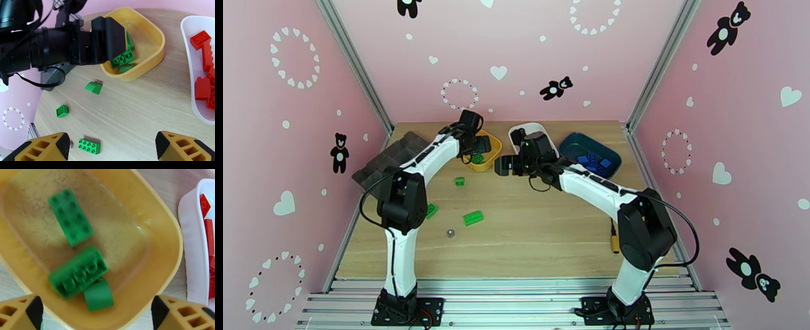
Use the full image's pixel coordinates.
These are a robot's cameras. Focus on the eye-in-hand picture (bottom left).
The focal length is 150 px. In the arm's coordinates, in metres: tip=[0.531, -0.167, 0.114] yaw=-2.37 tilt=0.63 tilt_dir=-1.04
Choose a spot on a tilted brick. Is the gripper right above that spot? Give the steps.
Tilted brick: pixel (78, 271)
Where the gripper would land: (86, 283)
Gap right in the image ≈ -0.009 m
Gap up in the image ≈ 0.014 m
Image right, in the arm's axes = (cos(yaw), sin(yaw)) = (cos(-2.37), sin(-2.37)) = (-0.717, -0.697)
Image up, in the arm's axes = (-sin(yaw), cos(yaw)) = (0.697, -0.717)
Move = gap right × image right + gap up × image up = -0.009 × (-0.717, -0.697) + 0.014 × (0.697, -0.717) = (0.016, -0.004) m
Target = tip + move = (0.531, -0.167) + (0.016, -0.004) = (0.547, -0.171) m
Distance to move = √(0.016² + (-0.004)²) = 0.016 m
Lined up (within 0.02 m)? 0.016 < 0.02, so yes
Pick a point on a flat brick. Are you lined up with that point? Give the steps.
Flat brick: pixel (69, 216)
Where the gripper would land: (86, 283)
Gap right in the image ≈ -0.019 m
Gap up in the image ≈ 0.076 m
Image right, in the arm's axes = (cos(yaw), sin(yaw)) = (cos(-2.37), sin(-2.37)) = (-0.717, -0.697)
Image up, in the arm's axes = (-sin(yaw), cos(yaw)) = (0.697, -0.717)
Move = gap right × image right + gap up × image up = -0.019 × (-0.717, -0.697) + 0.076 × (0.697, -0.717) = (0.067, -0.041) m
Target = tip + move = (0.531, -0.167) + (0.067, -0.041) = (0.598, -0.208) m
Distance to move = √(0.067² + (-0.041)²) = 0.079 m
Lined up (within 0.02 m)? 0.079 ≥ 0.02, so no
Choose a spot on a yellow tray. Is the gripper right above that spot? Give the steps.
Yellow tray: pixel (165, 238)
Where the gripper would land: (86, 283)
Gap right in the image ≈ 0.095 m
Gap up in the image ≈ 0.052 m
Image right, in the arm's axes = (cos(yaw), sin(yaw)) = (cos(-2.37), sin(-2.37)) = (-0.717, -0.697)
Image up, in the arm's axes = (-sin(yaw), cos(yaw)) = (0.697, -0.717)
Move = gap right × image right + gap up × image up = 0.095 × (-0.717, -0.697) + 0.052 × (0.697, -0.717) = (-0.032, -0.103) m
Target = tip + move = (0.531, -0.167) + (-0.032, -0.103) = (0.499, -0.270) m
Distance to move = √((-0.032)² + (-0.103)²) = 0.108 m
Lined up (within 0.02 m)? 0.108 ≥ 0.02, so no
